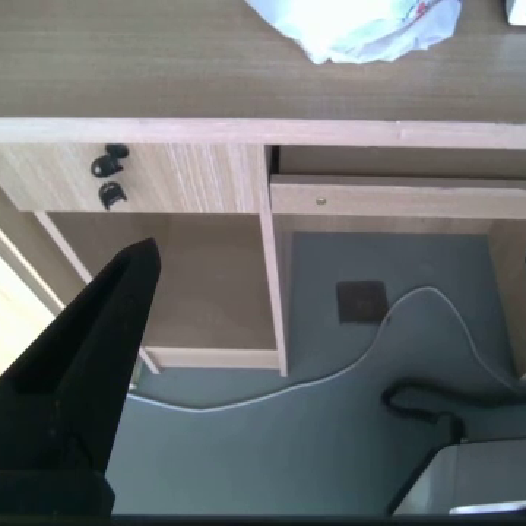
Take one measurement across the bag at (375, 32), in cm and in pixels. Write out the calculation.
Actual size: about 15.8 cm
Opposite edges: (282, 32), (453, 32)
Apparent size = 453 - 282 = 171 px
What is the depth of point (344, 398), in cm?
91.9
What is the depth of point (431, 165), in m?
0.481
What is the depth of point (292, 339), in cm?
98.6
